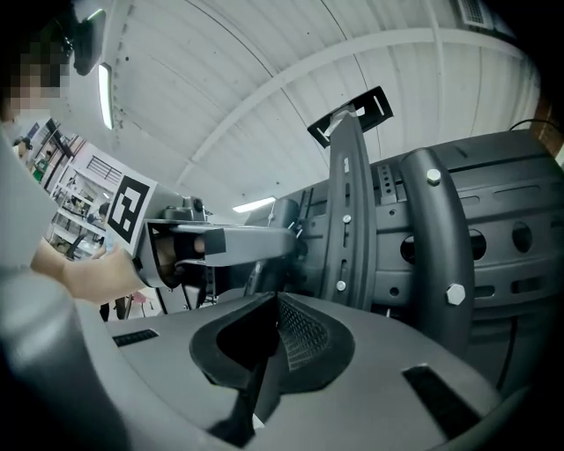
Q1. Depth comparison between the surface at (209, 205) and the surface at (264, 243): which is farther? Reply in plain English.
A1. Seen from the camera, of the surface at (209, 205) and the surface at (264, 243) the further one is the surface at (209, 205).

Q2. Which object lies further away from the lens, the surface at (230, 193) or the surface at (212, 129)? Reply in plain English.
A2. Out of the surface at (230, 193) and the surface at (212, 129), the one further from the camera is the surface at (230, 193).

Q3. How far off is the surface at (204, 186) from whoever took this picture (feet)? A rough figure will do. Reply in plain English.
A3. The distance between the lens and the surface at (204, 186) is 9ft.

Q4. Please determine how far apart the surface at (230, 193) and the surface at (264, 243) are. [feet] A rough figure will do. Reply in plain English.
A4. The distance from the surface at (230, 193) to the surface at (264, 243) is 10ft.

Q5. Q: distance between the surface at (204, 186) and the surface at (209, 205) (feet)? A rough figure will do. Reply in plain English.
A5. From the surface at (204, 186) to the surface at (209, 205) it is 4ft.

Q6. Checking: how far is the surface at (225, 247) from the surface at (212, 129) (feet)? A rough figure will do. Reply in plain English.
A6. The surface at (225, 247) and the surface at (212, 129) are 7ft apart.

